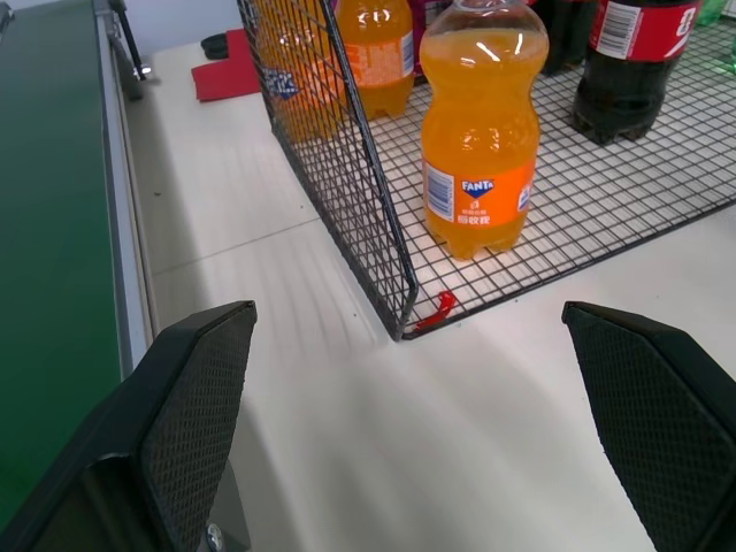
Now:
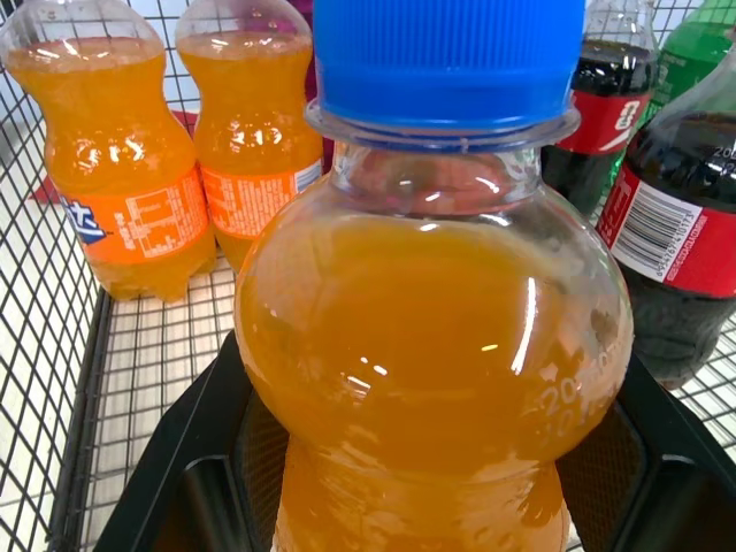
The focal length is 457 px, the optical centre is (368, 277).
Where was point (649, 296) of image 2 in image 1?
[619, 70]
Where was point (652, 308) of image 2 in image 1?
[622, 78]
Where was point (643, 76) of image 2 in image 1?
out of view
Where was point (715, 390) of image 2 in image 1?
[668, 135]
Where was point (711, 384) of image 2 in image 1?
[666, 133]
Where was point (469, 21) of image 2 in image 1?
out of view
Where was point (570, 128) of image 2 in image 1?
out of view
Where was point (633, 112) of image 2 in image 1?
out of view
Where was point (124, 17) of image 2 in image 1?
out of view
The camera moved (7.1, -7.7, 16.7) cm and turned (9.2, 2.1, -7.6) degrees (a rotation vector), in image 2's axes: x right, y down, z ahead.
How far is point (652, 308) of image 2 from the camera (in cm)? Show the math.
Match in image 1: (622, 78)
Lens distortion: small
With the camera's turn undone = (622, 78) rotated by (-9.2, -2.1, 7.6) degrees = (607, 194)
Shift in y = 194 - 308 = -114 px
Pixels from centre = 194 - 277 = -83 px
Depth = (focal length * move down - pixels from centre * move ahead) / shift = (457 * (-7.7) - (-83) * 16.7) / (-114) = (-3518.9 - (-1386.1)) / (-114) = -2132.8 / (-114) = 18.7 cm
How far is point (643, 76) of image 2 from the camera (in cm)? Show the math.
Match in image 1: out of view, so can't triangulate
Depth by eye ≈ 23.5 cm
